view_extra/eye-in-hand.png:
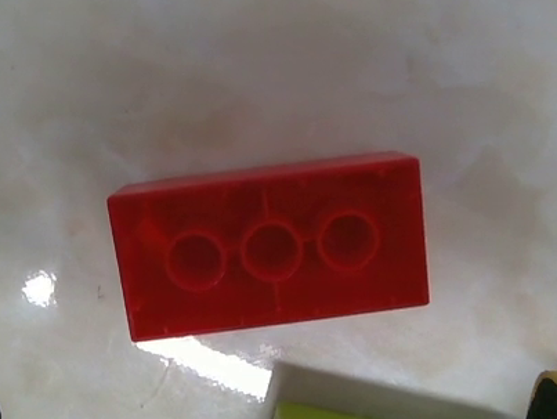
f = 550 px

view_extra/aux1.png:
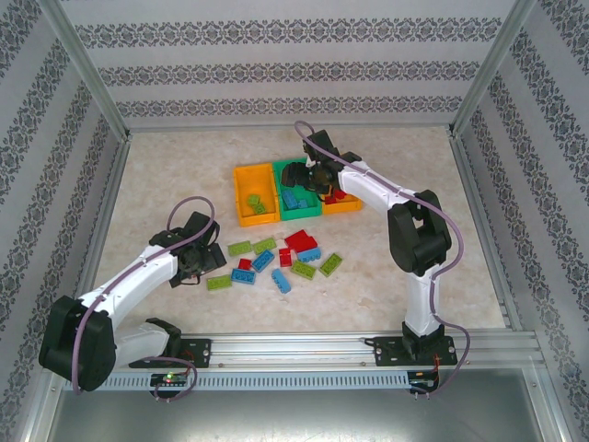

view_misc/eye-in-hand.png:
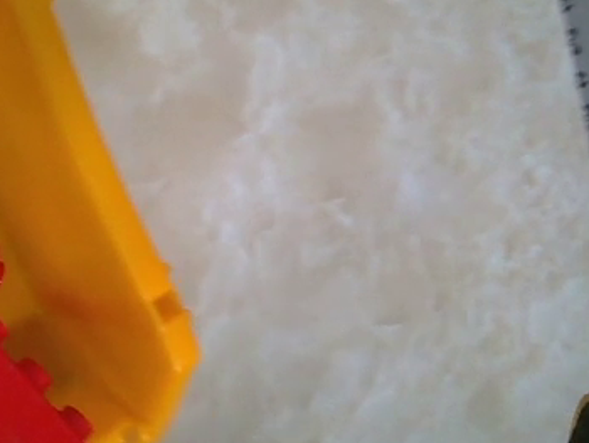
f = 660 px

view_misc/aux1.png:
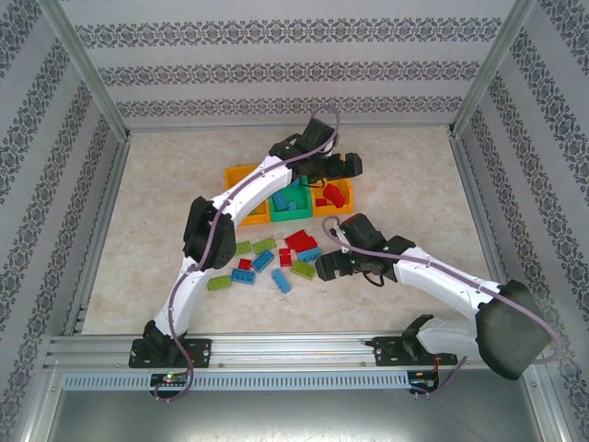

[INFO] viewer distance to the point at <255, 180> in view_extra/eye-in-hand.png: 11cm
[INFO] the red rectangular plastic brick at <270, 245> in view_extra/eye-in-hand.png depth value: 12cm
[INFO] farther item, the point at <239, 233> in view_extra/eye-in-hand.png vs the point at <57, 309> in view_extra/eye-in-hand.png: the point at <57, 309> in view_extra/eye-in-hand.png
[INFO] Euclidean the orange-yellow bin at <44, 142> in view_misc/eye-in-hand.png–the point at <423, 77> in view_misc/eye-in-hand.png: 24cm
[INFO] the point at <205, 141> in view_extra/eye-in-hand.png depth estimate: 13cm
